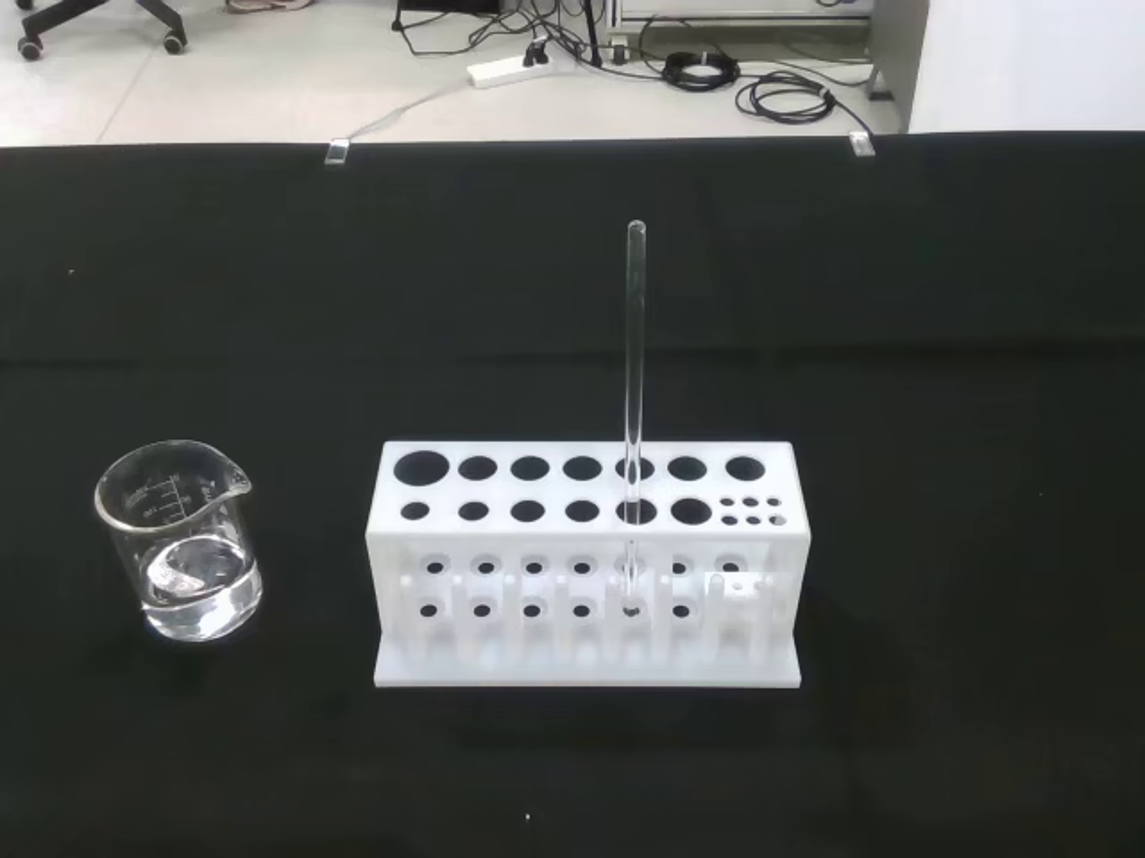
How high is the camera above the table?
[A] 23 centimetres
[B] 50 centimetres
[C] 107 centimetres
B
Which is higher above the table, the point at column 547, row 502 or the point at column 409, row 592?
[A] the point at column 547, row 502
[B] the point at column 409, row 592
A
